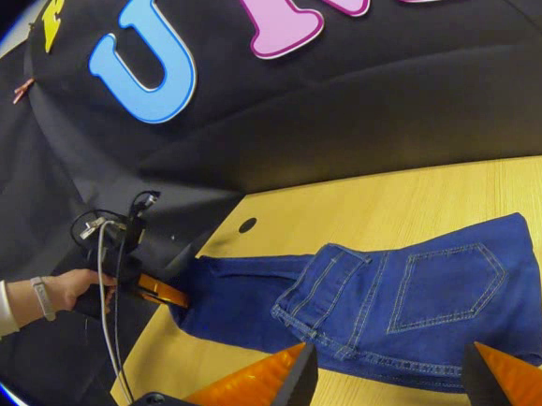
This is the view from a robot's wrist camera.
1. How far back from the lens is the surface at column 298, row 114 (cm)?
Approximately 50.8 cm
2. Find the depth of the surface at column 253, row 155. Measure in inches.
Approximately 26.3 in
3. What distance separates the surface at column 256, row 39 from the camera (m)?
Approximately 0.400 m
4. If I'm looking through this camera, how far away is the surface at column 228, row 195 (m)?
Approximately 0.907 m
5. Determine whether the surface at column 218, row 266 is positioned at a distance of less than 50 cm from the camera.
No
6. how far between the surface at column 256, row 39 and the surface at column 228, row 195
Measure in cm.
Approximately 57.4 cm
